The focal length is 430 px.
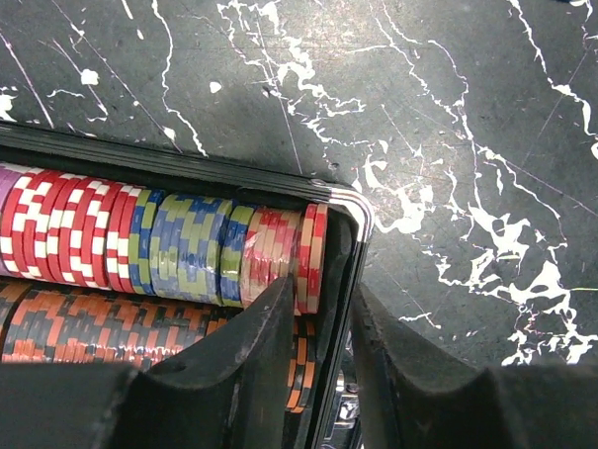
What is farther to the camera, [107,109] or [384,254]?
[384,254]

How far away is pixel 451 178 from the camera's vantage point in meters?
0.194

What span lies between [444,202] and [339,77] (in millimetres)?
74

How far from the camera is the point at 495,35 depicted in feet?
0.585

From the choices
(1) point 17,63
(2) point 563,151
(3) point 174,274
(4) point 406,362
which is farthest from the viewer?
(2) point 563,151

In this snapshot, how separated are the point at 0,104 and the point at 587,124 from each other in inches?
9.94

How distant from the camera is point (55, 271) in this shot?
14.7 centimetres

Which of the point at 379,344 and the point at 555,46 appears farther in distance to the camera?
the point at 555,46

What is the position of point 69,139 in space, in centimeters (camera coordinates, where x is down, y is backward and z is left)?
(-2.9, -15.3, 7.9)

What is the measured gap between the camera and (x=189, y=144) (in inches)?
7.22

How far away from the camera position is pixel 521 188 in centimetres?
19.7

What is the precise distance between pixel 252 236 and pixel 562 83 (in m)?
0.155

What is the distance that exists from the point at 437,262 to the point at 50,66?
0.185 metres

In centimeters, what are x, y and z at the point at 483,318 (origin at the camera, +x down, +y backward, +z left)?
(4.9, -21.4, -9.6)

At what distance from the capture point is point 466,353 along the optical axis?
21.9 centimetres

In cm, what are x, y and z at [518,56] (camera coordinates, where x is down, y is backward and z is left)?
(-7.3, -18.1, -9.6)

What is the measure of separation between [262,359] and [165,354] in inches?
3.49

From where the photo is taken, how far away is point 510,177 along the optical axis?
0.195 metres

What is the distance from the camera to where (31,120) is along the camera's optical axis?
0.581ft

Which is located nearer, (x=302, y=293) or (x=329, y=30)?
(x=302, y=293)

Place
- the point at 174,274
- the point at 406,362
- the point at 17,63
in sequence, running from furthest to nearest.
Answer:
the point at 17,63
the point at 174,274
the point at 406,362

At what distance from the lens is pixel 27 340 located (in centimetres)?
15.2

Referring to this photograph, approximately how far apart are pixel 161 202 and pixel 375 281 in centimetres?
10.6
